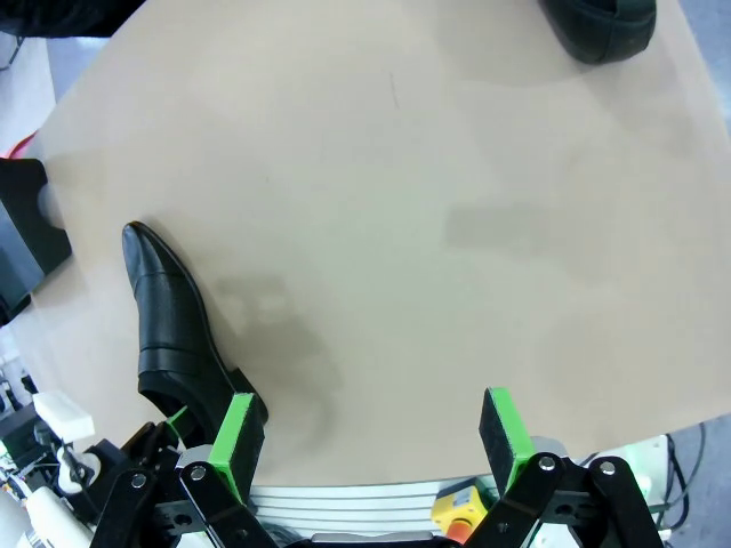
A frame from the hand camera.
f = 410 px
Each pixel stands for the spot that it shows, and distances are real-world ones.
The segment joining the spot at (98, 315) and the spot at (360, 517) has a length of 0.55 m.
From the viewpoint of this photo, the spot at (98, 315) is 0.51 m away.
Comparing the spot at (229, 311) and the spot at (490, 193), the more distant object is the spot at (229, 311).
